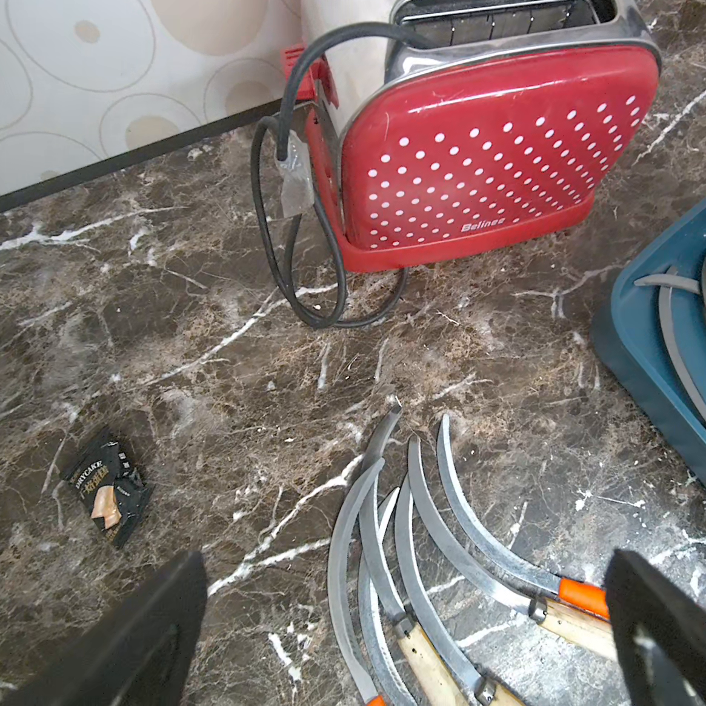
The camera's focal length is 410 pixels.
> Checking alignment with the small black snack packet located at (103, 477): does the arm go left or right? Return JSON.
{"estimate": "left"}
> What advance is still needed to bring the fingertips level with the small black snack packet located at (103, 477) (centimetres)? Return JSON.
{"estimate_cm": 18.3}
